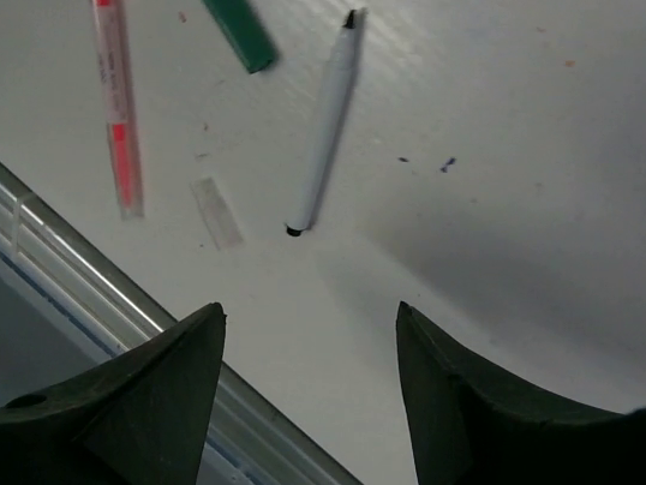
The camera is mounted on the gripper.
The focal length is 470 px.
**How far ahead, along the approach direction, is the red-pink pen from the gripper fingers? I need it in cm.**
Approximately 10.6 centimeters.

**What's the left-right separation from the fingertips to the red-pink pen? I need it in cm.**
My estimate is 8.7 centimeters to the left.

